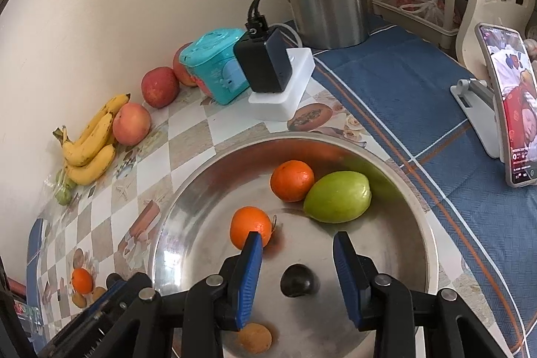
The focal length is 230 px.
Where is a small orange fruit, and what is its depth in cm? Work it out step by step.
Pixel: (291, 181)
Edges: (280, 198), (303, 162)
Apparent size = √((303 - 280)² + (198 - 162)²) = 43 px
Physical size ≈ 3.5 cm
Depth = focal length × physical size / apparent size = 230 × 3.5 / 43 = 18.7 cm
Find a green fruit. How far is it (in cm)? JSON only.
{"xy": [340, 196], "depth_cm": 15.9}
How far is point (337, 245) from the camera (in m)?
0.109
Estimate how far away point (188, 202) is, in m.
0.200
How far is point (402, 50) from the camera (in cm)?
27.5
